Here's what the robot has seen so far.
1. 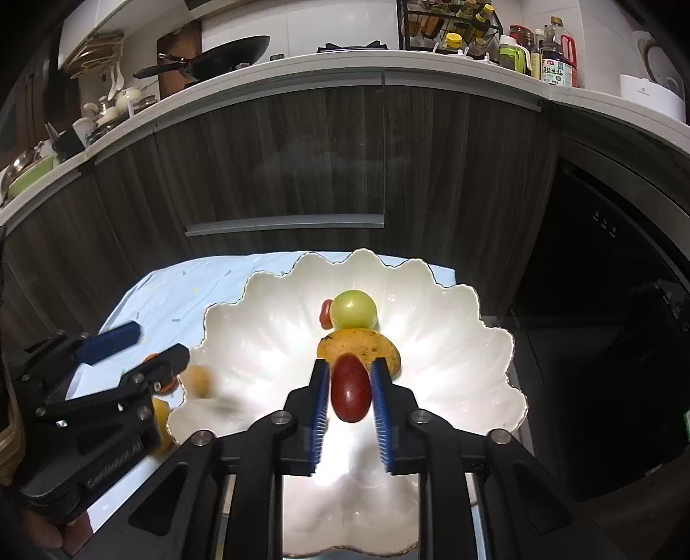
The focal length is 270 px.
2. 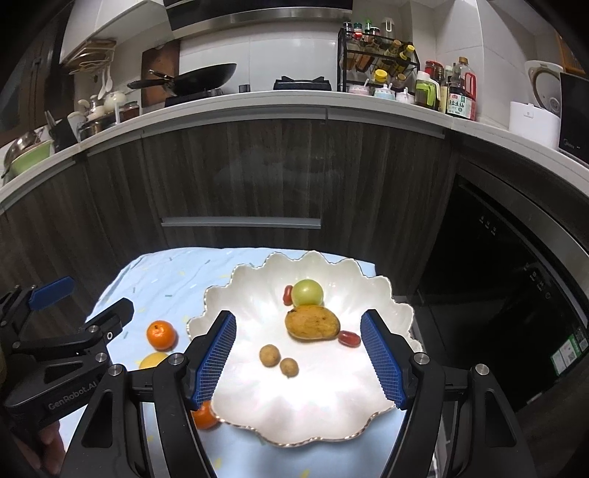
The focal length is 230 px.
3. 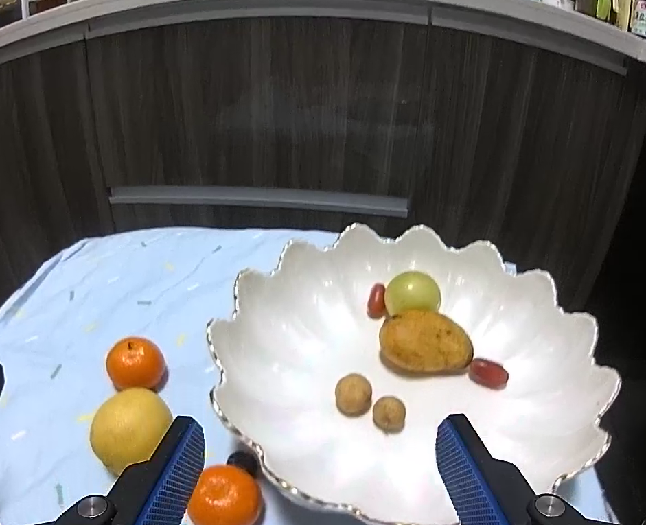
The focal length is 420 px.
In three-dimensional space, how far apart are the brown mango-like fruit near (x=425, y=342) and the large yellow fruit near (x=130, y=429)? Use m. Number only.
0.216
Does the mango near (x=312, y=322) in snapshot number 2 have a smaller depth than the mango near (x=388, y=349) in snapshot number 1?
no
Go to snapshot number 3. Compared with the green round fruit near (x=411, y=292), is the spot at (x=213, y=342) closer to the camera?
yes
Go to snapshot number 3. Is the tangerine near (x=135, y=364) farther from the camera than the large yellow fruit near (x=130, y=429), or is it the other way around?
tangerine
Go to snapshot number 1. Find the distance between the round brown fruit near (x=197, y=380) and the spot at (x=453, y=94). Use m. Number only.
0.632
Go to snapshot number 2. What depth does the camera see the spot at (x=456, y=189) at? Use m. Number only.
0.534
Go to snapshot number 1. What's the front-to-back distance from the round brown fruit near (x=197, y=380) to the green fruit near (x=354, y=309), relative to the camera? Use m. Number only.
0.057
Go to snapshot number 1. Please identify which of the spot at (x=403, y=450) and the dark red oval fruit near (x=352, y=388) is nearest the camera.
spot at (x=403, y=450)
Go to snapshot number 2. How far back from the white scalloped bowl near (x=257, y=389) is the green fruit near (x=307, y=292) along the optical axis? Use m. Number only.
0.086
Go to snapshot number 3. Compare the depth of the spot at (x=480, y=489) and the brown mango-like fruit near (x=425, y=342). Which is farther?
brown mango-like fruit near (x=425, y=342)
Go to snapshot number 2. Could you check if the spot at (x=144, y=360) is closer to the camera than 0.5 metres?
yes
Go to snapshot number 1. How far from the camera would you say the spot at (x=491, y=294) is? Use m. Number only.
0.751
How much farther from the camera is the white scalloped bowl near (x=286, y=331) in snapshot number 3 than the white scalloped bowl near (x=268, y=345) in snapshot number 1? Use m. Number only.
0.064
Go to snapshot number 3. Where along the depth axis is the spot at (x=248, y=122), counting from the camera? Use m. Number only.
0.692
